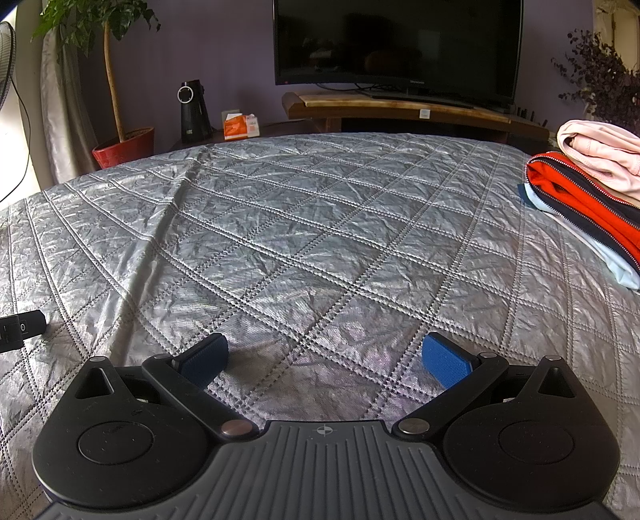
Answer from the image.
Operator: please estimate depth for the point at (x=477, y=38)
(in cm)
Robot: 83.4 cm from the camera.
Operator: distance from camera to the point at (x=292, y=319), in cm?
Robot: Estimated at 17.4 cm.
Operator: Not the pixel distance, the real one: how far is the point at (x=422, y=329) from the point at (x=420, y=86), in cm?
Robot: I get 116.3 cm.
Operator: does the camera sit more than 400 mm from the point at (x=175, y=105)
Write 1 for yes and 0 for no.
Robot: 1
